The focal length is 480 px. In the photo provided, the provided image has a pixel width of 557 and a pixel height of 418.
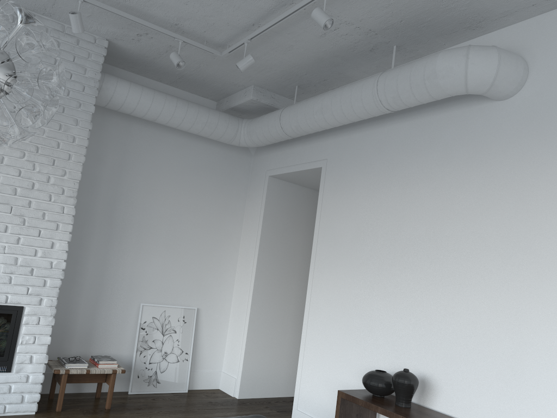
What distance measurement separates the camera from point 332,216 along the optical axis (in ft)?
14.5

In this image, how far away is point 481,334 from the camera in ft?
9.96

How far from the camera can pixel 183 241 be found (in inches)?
208

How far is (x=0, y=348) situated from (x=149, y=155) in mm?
2273

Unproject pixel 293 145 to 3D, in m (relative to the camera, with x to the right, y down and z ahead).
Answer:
(0.16, -0.68, 5.16)

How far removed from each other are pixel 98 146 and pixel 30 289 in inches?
62.3

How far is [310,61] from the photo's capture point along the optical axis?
422 centimetres

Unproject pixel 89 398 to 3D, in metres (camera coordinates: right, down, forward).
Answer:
(-1.75, 1.76, 4.47)

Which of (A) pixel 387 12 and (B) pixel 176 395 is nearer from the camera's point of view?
(A) pixel 387 12

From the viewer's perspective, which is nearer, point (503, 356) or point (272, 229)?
point (503, 356)

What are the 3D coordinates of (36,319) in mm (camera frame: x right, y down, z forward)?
(-1956, 894, 3895)

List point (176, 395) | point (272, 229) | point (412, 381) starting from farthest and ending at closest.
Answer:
point (272, 229), point (176, 395), point (412, 381)

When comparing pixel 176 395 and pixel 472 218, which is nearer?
pixel 472 218

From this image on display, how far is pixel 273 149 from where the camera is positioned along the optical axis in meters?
5.47

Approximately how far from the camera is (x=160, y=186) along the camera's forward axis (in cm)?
516

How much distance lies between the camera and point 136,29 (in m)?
4.04

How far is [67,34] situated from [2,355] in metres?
2.67

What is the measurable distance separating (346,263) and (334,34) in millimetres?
1868

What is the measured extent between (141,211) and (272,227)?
1444 millimetres

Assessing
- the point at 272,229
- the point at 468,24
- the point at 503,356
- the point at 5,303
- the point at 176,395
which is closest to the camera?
the point at 503,356

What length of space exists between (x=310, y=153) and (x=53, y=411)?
325 centimetres

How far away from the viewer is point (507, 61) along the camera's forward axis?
3027 mm

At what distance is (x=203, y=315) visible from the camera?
5.38 m
